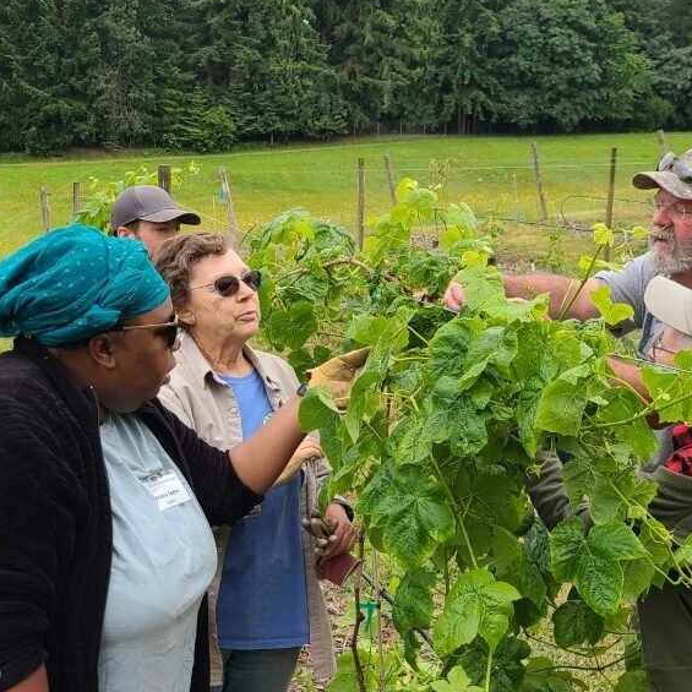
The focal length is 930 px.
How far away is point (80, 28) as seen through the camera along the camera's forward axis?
43.3 m

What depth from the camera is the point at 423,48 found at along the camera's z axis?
47.6 meters

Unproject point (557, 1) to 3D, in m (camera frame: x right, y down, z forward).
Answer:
(11.06, -17.98, 51.16)

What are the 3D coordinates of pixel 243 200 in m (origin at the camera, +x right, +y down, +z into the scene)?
(-3.14, -4.40, 28.63)

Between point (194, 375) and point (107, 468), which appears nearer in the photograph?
point (107, 468)

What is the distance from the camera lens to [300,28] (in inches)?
1790

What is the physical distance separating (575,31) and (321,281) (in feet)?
169

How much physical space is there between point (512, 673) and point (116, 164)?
37.4m

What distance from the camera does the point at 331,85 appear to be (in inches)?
1828

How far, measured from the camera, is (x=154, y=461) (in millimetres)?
1825

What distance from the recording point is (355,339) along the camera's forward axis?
1846 millimetres

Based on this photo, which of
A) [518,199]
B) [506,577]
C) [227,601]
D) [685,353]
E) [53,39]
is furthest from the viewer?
[53,39]

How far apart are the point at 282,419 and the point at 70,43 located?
45359 millimetres

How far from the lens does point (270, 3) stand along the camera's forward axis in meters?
45.1

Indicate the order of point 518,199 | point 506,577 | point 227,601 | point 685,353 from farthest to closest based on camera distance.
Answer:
point 518,199 → point 227,601 → point 506,577 → point 685,353

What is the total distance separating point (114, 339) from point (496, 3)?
5443 cm

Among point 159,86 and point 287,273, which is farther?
point 159,86

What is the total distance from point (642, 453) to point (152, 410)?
97 centimetres

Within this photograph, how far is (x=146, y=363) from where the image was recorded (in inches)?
67.7

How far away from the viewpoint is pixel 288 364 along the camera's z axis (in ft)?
9.23

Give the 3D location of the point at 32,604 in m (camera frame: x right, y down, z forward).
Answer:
(-0.49, 0.40, 1.41)

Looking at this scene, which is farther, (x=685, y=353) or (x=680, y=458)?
(x=680, y=458)

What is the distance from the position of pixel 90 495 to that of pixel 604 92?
2016 inches
